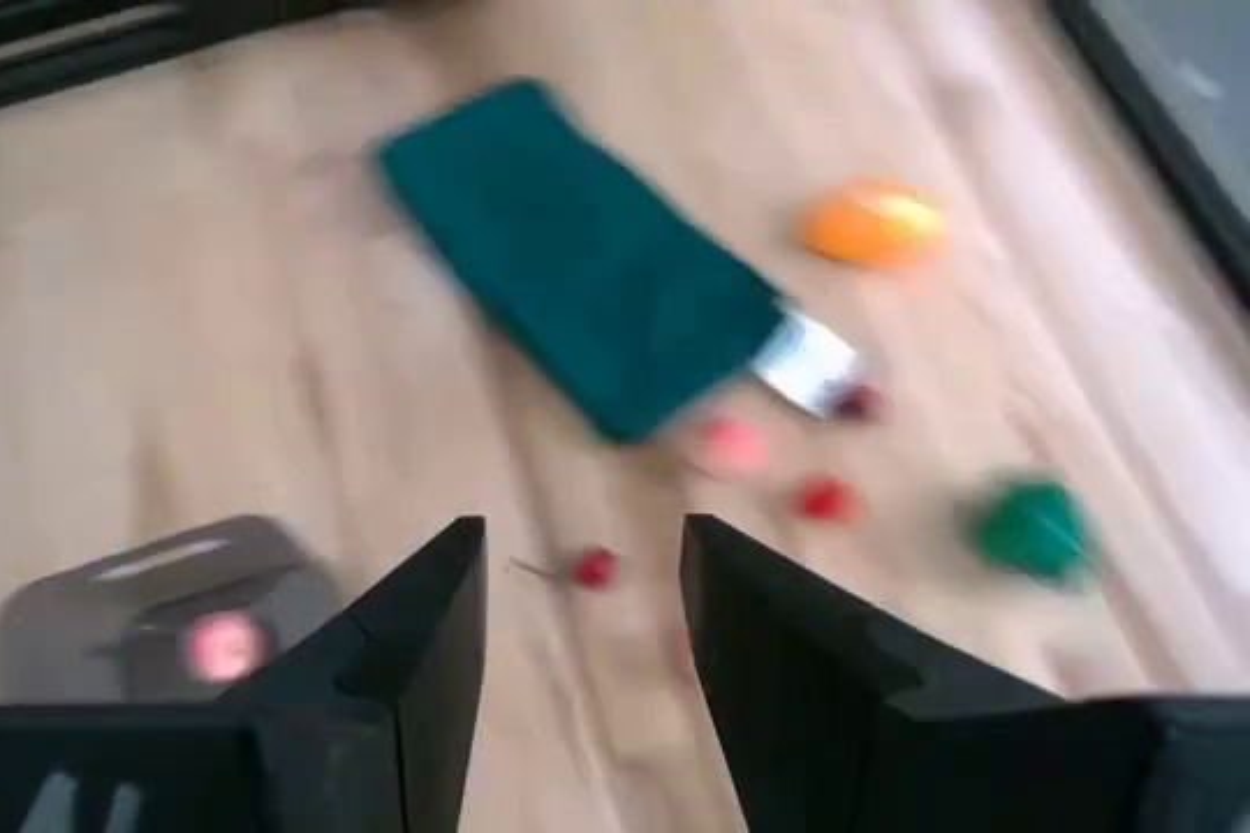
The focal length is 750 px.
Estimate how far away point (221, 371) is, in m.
0.44
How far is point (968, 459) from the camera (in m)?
0.40
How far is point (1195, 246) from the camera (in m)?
0.43
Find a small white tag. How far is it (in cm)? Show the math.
Pixel: (811, 366)
Endpoints: (773, 339), (846, 392)
Apparent size = √((846 − 773)² + (392 − 339)²) = 90 px
Physical size ≈ 5.0 cm
Depth = focal length × physical size ÷ apparent size = 750 × 5.0 ÷ 90 = 41.7 cm
